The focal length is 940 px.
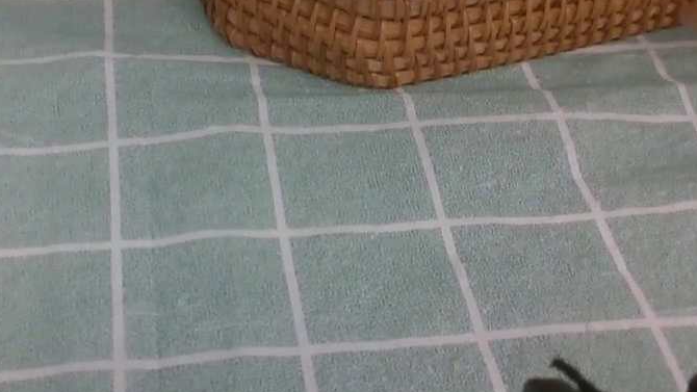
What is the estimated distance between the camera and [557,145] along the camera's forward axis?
305 millimetres

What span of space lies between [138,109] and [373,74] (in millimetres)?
77

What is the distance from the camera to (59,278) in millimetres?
247

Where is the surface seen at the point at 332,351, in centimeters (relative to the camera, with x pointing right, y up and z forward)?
(-0.4, -4.0, 24.2)

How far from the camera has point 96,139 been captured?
0.28 m

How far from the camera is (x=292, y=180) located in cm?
28.1

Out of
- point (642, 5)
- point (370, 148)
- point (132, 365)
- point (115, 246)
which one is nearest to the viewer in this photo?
point (132, 365)

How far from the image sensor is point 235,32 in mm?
315

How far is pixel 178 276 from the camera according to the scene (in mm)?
252

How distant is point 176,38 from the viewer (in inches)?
12.59

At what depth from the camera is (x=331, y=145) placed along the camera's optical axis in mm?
293

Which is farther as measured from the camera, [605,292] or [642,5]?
[642,5]

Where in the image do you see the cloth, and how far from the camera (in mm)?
(11, 238), 254 mm

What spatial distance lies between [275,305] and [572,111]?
128 mm

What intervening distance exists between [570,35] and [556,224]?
83mm

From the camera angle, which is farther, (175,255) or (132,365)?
(175,255)

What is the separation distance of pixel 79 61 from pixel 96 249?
81 mm

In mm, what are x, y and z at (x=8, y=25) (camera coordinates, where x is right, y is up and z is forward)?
(-116, 59, 315)
